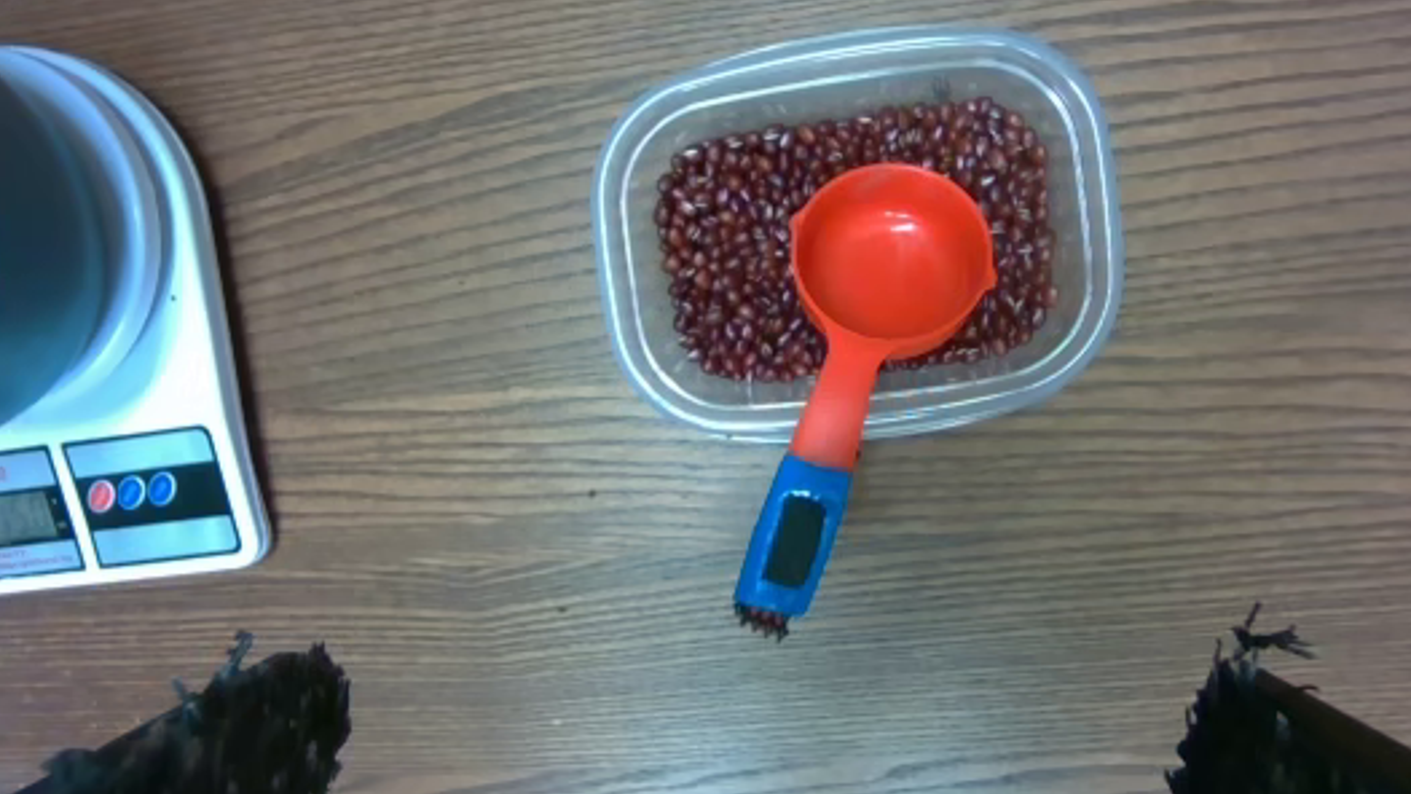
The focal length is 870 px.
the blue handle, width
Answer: 2.2 centimetres.
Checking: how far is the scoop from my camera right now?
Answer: 28.6 centimetres.
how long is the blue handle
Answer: 4.4 centimetres.
